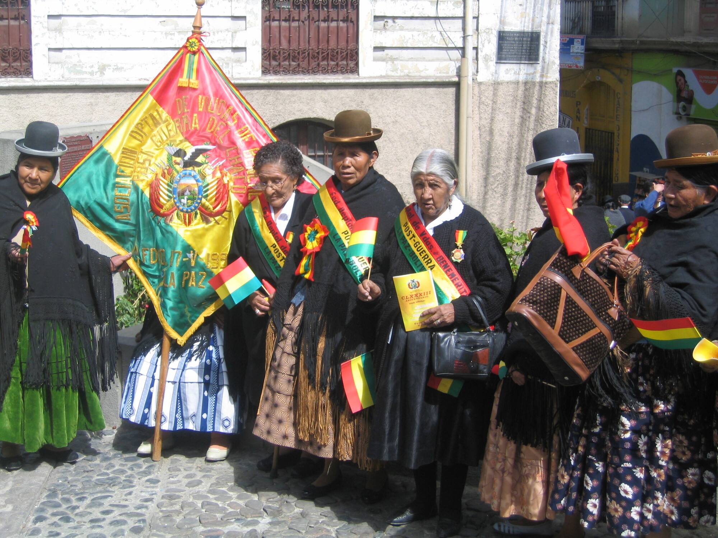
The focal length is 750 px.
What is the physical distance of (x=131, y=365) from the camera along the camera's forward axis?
479 cm

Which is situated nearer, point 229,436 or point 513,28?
point 229,436

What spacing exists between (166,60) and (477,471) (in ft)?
23.9

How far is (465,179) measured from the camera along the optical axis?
10.4 meters

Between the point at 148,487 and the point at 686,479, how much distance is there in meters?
2.88

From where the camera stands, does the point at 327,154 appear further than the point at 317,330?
Yes

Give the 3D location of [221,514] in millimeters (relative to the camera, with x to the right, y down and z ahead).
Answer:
(-735, 1310, 4000)

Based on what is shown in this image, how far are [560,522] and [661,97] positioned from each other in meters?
18.1

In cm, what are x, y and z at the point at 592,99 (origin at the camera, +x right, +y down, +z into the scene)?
(697, -505, 2234)

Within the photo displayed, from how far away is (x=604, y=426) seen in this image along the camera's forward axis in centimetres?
311

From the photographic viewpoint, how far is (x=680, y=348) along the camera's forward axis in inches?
113

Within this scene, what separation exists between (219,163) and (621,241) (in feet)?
8.36

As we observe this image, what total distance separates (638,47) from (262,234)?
18.1 meters

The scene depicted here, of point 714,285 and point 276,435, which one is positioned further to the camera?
point 276,435

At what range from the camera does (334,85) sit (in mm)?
9945

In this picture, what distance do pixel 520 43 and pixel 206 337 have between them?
7.12 m

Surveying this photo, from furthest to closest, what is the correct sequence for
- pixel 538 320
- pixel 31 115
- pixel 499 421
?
pixel 31 115, pixel 499 421, pixel 538 320

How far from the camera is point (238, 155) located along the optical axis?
4723mm

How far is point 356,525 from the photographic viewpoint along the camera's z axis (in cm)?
389

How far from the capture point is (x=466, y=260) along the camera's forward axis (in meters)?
3.65

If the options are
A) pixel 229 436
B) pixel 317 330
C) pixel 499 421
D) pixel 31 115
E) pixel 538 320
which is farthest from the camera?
pixel 31 115

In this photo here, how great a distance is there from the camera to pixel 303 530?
151 inches

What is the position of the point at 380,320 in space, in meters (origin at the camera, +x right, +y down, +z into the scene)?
(0.11, 0.26, 3.82)
